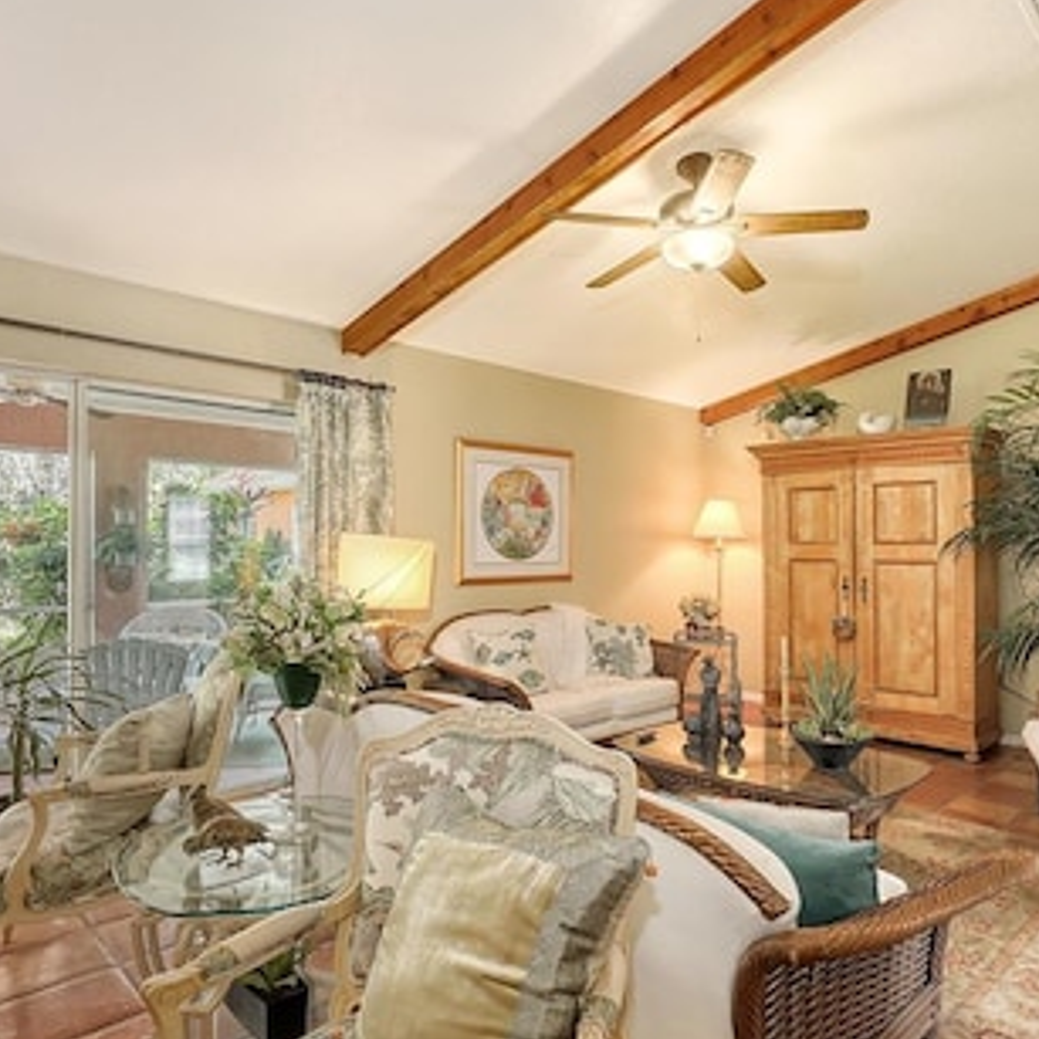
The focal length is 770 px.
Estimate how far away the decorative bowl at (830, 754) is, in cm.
280.9
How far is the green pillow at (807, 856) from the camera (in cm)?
144.1
